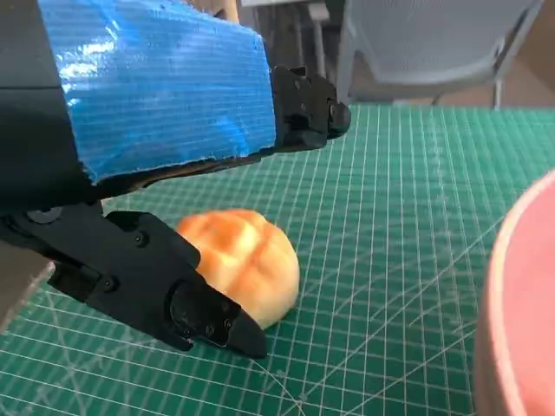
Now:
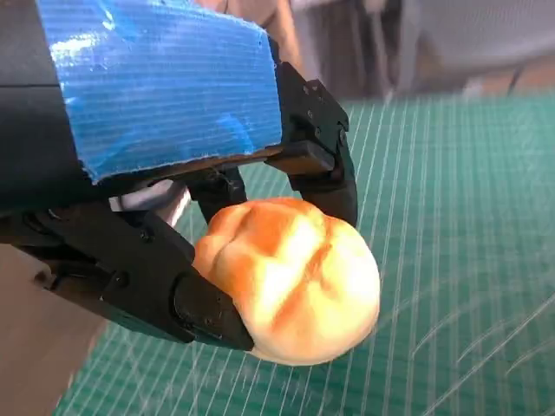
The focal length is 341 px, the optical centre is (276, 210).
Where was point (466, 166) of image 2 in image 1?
[388, 161]
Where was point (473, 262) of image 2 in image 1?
[389, 238]
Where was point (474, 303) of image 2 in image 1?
[388, 271]
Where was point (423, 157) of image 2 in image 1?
[353, 151]
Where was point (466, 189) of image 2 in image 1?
[387, 179]
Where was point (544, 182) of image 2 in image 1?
[448, 177]
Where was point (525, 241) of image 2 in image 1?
[430, 222]
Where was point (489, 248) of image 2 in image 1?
[403, 227]
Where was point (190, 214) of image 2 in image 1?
hidden
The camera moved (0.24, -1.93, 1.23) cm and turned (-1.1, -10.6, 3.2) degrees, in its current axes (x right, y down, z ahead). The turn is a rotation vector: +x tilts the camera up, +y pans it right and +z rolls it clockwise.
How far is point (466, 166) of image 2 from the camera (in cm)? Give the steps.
In image 1: (388, 161)
Lens distortion: small
Without the rotation = (388, 161) rotated by (1.1, 10.6, -3.2) degrees = (460, 141)
Shift in y = 141 - 166 = -25 px
Pixels from centre = 141 - 210 = -69 px
Depth = (focal length · move down - pixels from centre · move ahead) / shift = (341 · (-1.93) - (-69) · 1.23) / (-25) = (-658.13 - (-84.87)) / (-25) = -573.26 / (-25) = 22.9 cm
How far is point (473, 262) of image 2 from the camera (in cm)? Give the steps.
In image 1: (389, 238)
Lens distortion: small
Without the rotation = (389, 238) rotated by (1.1, 10.6, -3.2) degrees = (466, 225)
Shift in y = 225 - 262 = -37 px
Pixels from centre = 225 - 210 = 15 px
Depth = (focal length · move down - pixels from centre · move ahead) / shift = (341 · (-1.93) - 15 · 1.23) / (-37) = (-658.13 - 18.45) / (-37) = -676.58 / (-37) = 18.3 cm
